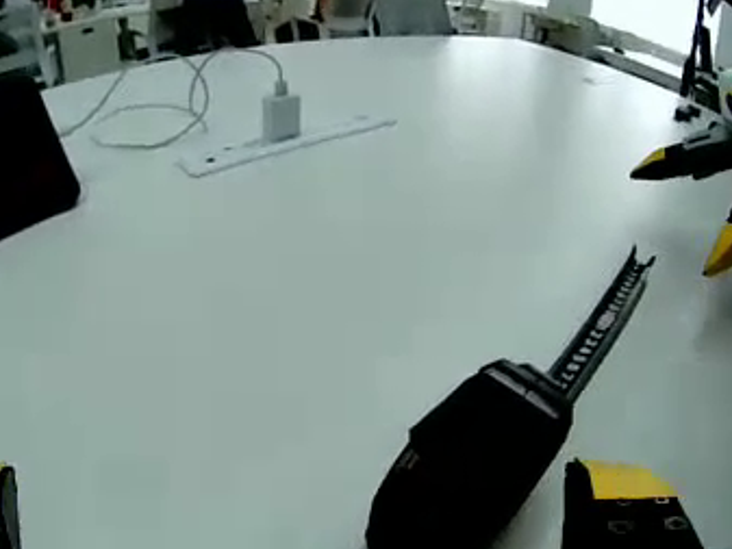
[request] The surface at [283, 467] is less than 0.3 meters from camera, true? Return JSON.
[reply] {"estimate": true}
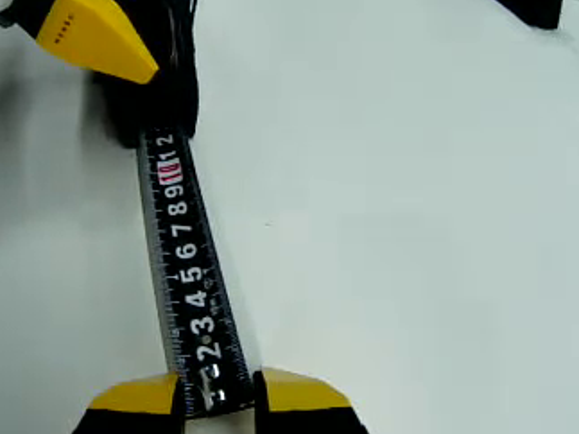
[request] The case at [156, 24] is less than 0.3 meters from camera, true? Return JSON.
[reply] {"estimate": true}
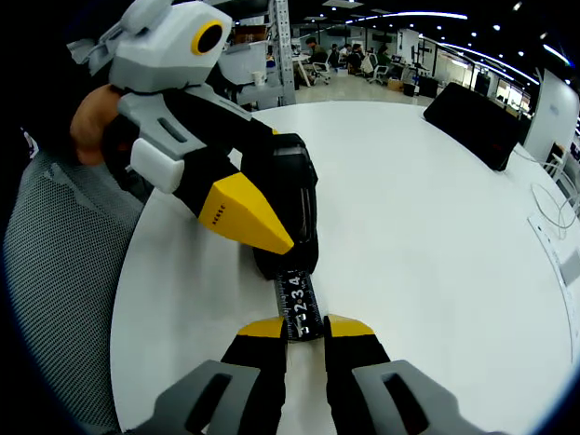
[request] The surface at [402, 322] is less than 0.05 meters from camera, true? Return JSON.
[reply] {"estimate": false}
